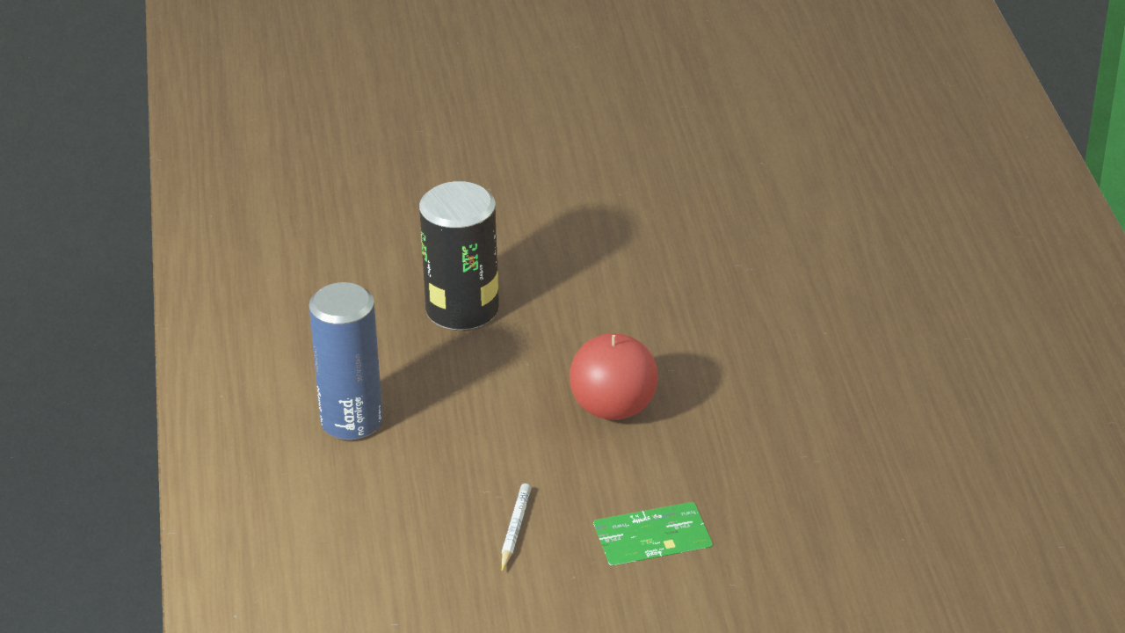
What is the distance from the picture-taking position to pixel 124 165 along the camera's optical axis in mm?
3883

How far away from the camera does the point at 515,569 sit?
1908 mm

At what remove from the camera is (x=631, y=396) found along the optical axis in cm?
200.8

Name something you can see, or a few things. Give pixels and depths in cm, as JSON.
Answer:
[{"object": "pencil", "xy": [515, 523], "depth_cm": 193.7}, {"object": "can", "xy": [346, 360], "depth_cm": 197.1}]

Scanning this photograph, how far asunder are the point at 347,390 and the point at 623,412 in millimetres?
232

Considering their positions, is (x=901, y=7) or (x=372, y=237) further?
(x=901, y=7)

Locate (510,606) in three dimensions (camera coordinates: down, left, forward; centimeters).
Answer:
(22.6, 4.1, 187.6)

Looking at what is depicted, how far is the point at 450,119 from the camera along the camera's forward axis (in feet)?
7.903

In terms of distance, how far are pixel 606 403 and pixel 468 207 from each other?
21.7cm

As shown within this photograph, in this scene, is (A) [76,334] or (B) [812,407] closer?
(B) [812,407]

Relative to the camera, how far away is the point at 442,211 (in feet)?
6.820

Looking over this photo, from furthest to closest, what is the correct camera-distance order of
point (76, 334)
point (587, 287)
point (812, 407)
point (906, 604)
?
point (76, 334) > point (587, 287) > point (812, 407) > point (906, 604)

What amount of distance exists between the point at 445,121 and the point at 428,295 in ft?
1.058

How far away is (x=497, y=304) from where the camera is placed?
215.1cm

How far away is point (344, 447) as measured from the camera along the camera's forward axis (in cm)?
202.3

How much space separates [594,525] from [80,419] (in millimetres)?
1612

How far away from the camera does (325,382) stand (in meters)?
1.993

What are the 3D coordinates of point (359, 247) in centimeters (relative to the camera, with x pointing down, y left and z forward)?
(-6.4, 18.9, 224.3)
